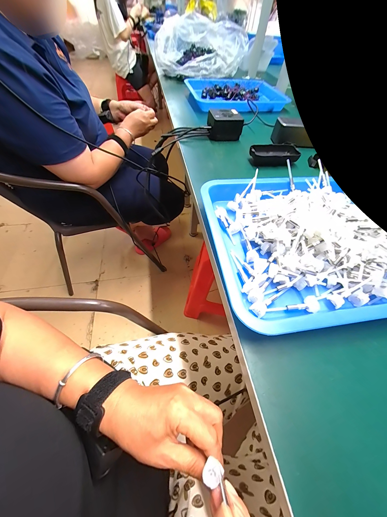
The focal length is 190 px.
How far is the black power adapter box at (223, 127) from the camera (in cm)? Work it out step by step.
Edge pixels: (207, 124), (244, 124)
Real size ≈ 9.7 cm
Apparent size = 244 − 207 = 37 px
Depth = focal length × real size / apparent size = 190 × 9.7 / 37 = 49.8 cm
